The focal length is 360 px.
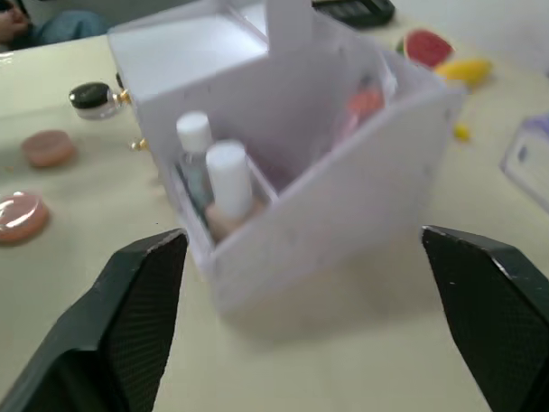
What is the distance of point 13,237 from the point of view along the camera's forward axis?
0.341 metres

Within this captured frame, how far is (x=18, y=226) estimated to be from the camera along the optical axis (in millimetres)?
340

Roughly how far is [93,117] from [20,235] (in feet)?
0.725

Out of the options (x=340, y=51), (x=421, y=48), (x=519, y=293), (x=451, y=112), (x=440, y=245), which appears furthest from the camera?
(x=421, y=48)

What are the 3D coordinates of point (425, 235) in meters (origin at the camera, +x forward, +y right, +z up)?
(0.102, 0.044, -0.009)

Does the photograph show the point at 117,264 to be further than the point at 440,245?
No

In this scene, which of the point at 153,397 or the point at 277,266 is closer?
the point at 153,397

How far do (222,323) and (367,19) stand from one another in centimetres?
62.8

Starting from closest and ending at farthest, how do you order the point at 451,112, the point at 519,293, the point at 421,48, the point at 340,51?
the point at 519,293 → the point at 451,112 → the point at 340,51 → the point at 421,48

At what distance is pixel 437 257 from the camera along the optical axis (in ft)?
0.312

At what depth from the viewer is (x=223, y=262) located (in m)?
0.240

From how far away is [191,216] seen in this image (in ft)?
0.909

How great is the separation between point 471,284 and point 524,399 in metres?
0.023

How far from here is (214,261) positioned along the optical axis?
237mm

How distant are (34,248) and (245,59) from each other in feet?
0.871

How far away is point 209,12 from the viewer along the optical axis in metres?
0.403

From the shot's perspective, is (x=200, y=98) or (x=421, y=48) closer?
(x=200, y=98)

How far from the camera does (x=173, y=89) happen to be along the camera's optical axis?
0.921 feet

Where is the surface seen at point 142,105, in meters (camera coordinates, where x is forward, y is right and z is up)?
(0.276, -0.103, 0.079)

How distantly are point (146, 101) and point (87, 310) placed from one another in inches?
9.68

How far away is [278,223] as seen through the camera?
24.0cm

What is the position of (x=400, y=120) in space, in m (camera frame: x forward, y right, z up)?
(0.224, 0.080, 0.054)

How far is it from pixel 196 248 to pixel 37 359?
213mm
